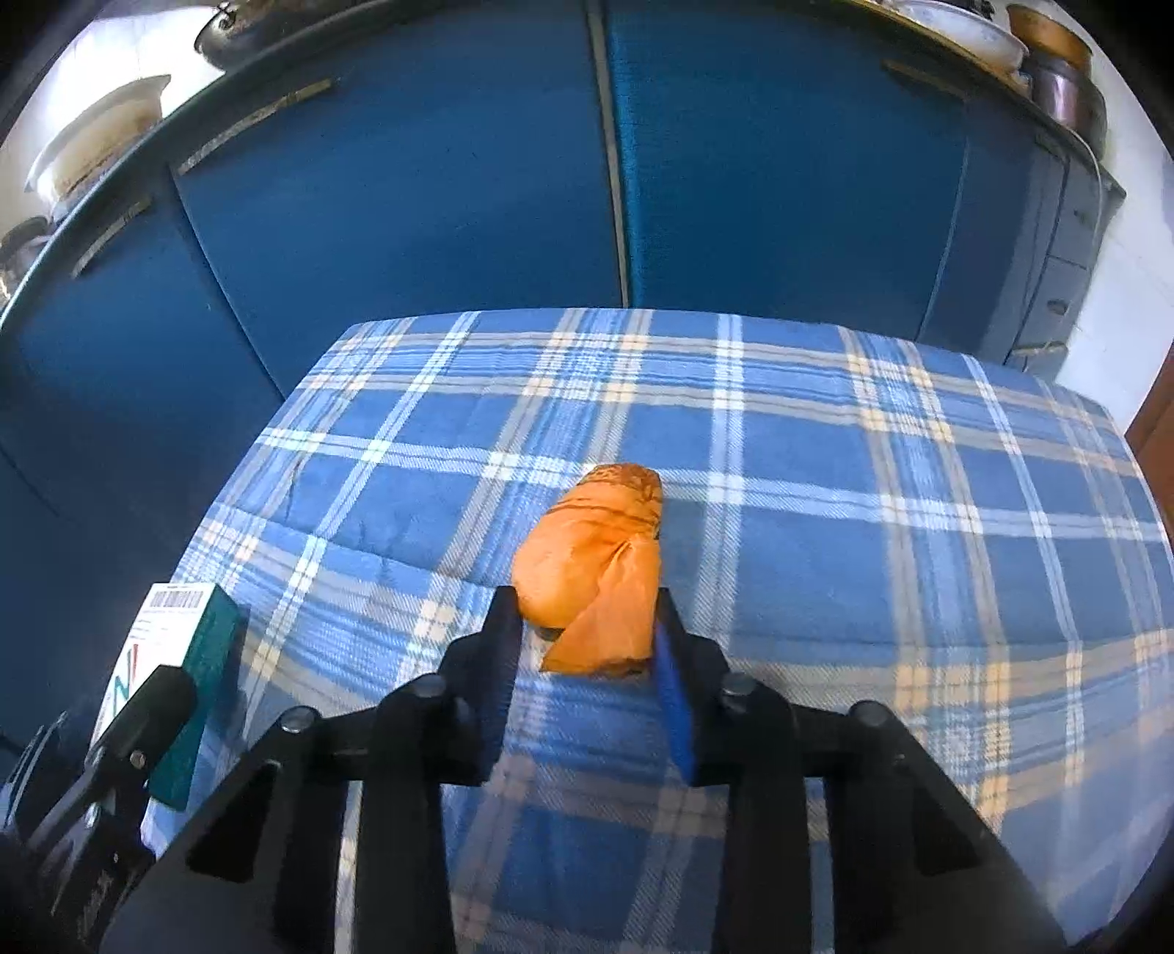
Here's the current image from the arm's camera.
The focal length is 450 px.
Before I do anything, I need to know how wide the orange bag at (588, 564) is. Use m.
0.04 m
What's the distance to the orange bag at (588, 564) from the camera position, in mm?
113 mm
